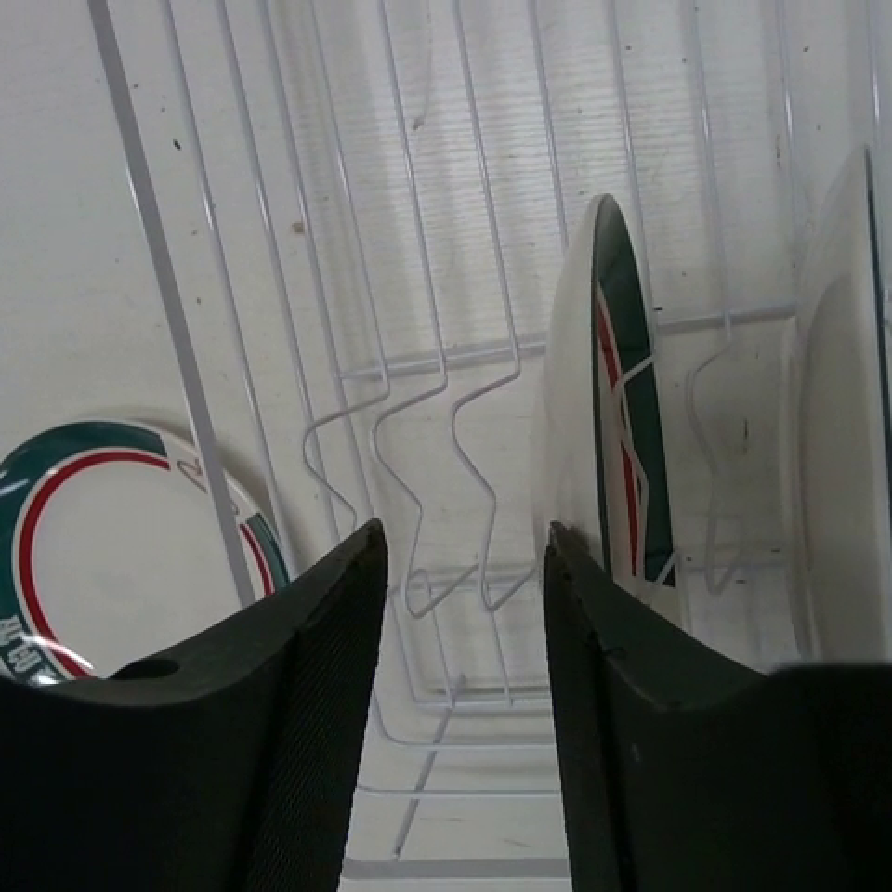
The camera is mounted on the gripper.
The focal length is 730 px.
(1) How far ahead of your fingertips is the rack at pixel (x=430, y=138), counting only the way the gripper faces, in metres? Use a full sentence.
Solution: The approach depth from the fingertips to the rack at pixel (x=430, y=138) is about 0.235 m.
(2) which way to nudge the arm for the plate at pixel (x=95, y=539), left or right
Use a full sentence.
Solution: Relative to my fingers, the plate at pixel (x=95, y=539) is on my left.
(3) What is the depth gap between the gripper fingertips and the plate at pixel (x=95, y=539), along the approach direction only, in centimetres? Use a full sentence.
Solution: In the pointing direction, the distance still to close between the jaws and the plate at pixel (x=95, y=539) is 14.0 cm.
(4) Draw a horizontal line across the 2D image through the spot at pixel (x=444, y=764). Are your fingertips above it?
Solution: Yes.
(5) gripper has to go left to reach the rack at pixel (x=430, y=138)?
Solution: Yes
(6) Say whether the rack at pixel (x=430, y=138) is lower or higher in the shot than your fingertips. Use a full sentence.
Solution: The rack at pixel (x=430, y=138) is higher in the shot.
